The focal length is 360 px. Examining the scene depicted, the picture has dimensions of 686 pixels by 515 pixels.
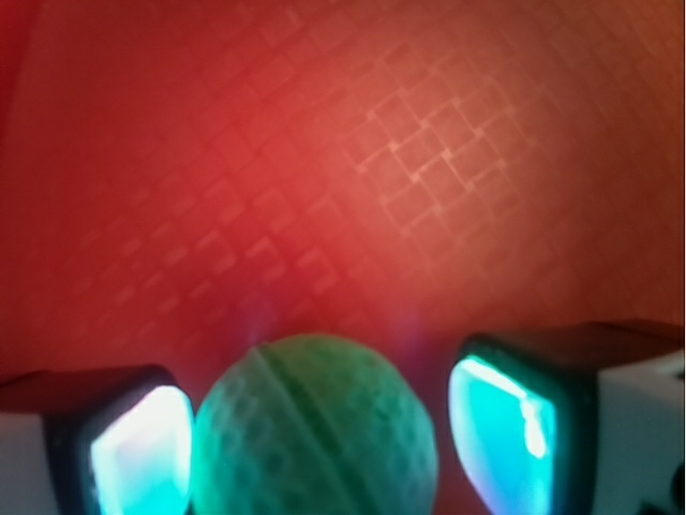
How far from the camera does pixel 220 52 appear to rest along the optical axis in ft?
0.244

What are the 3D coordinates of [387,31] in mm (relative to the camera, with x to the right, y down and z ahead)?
(13, -48, 71)

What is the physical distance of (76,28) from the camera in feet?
0.253

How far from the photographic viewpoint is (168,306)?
7.6cm

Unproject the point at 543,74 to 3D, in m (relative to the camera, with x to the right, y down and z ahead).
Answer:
(0.045, -0.039, 0.069)

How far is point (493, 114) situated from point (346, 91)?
3.0cm

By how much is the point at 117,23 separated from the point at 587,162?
0.108 meters

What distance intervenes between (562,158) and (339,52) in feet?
0.166

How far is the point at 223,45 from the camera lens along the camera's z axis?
74 millimetres

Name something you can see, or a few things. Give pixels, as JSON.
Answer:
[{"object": "ball", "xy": [317, 429]}]

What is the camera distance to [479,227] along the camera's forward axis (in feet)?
0.231

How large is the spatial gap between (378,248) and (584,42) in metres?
0.062

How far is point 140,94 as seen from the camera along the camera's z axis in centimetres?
7.6

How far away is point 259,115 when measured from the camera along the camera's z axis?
74 mm

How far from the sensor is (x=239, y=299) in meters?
0.075
